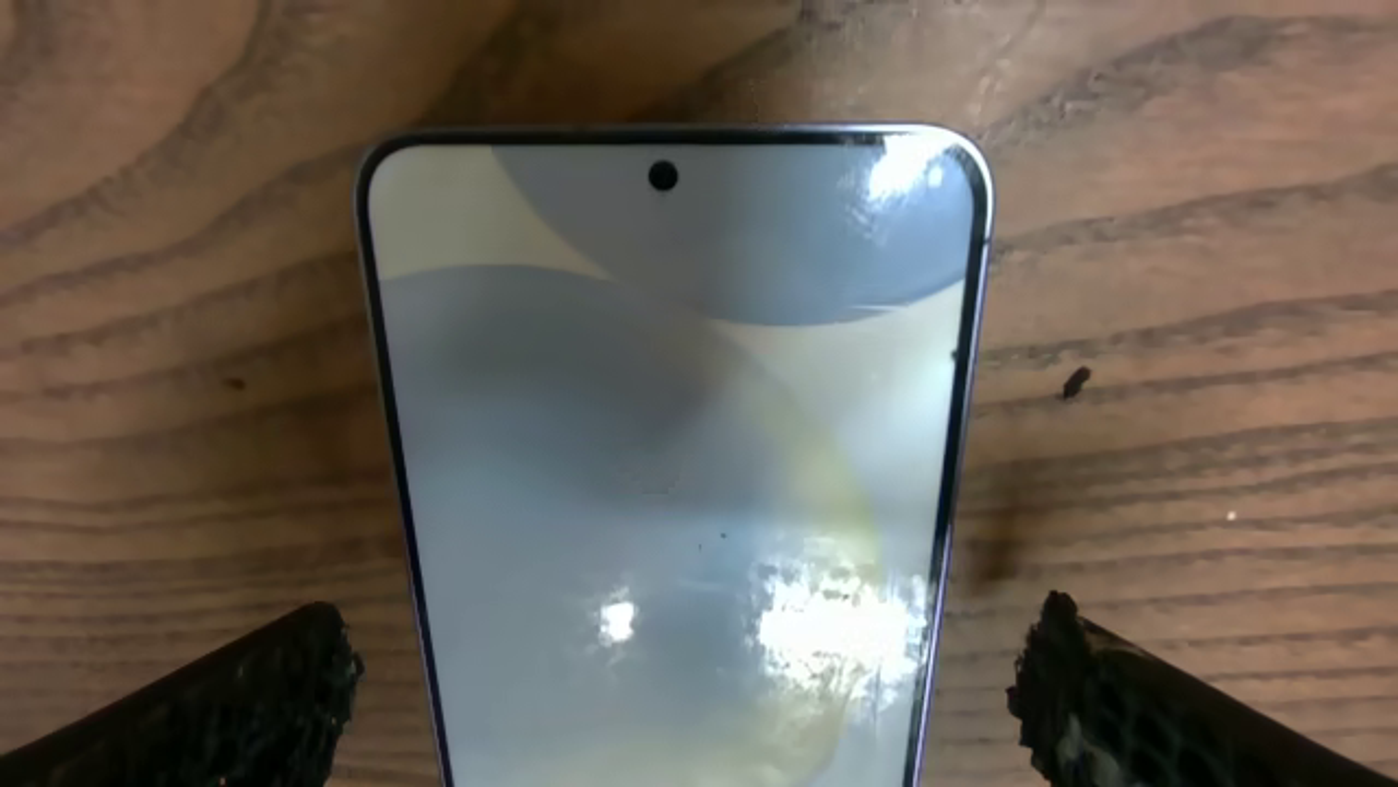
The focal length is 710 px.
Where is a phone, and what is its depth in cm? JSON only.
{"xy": [680, 438], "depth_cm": 9.2}
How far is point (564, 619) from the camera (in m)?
0.102
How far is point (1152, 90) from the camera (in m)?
0.084
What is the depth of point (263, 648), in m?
0.078
